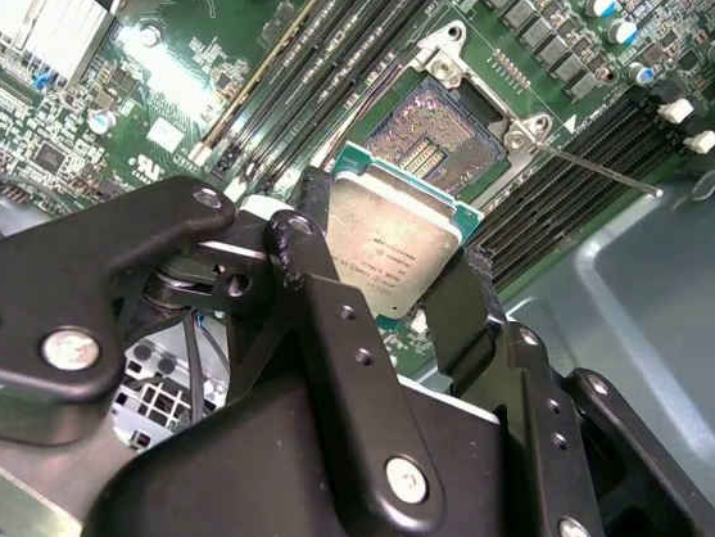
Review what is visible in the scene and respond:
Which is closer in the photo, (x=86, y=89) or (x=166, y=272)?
(x=166, y=272)

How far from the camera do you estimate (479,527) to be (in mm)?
72

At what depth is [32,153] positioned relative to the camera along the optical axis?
23.4 centimetres

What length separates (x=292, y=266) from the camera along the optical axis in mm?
99

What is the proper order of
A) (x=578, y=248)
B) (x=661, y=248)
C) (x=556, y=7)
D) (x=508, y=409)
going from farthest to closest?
(x=578, y=248)
(x=661, y=248)
(x=556, y=7)
(x=508, y=409)

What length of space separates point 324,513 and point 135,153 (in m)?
0.214

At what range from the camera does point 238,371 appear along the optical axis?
0.358 ft

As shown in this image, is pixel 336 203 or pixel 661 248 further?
pixel 661 248

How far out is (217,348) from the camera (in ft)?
1.019

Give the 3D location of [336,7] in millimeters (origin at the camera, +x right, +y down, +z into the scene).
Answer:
(-8, -103, 198)

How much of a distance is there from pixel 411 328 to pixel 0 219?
0.745 ft

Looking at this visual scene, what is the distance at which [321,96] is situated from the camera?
0.216m

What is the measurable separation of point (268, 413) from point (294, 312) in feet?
0.074

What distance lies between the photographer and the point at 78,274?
7.3cm

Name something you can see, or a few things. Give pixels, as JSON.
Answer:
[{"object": "thin lever", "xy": [600, 168]}]

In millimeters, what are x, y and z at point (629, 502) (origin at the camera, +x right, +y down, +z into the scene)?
(51, 44, 95)

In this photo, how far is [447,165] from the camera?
0.765ft

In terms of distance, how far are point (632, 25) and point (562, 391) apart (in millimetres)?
165
